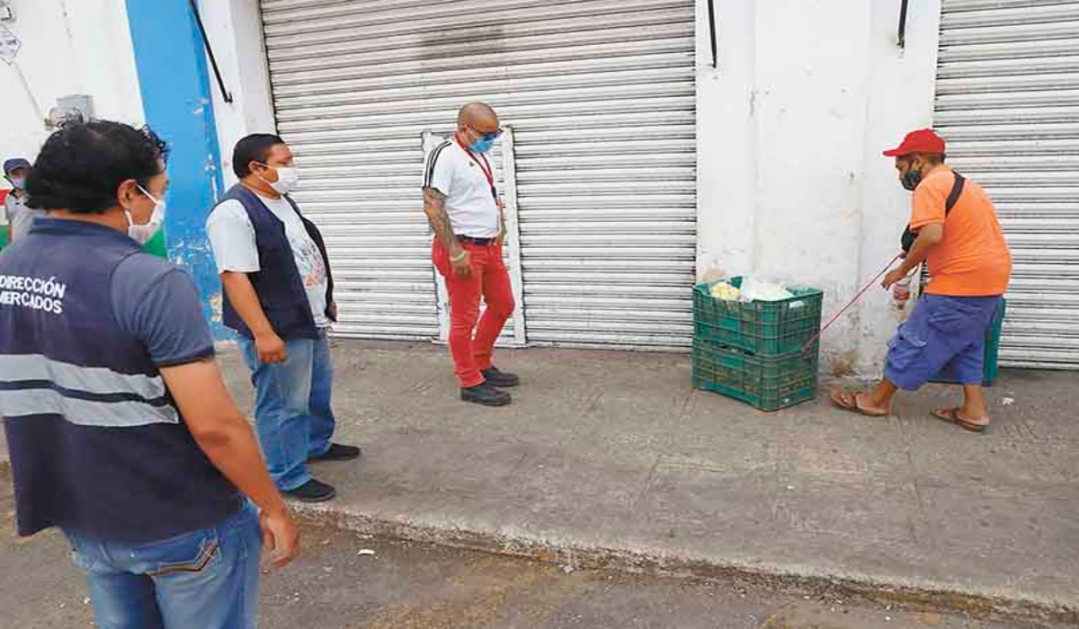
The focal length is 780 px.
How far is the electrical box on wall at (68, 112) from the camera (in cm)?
689.5
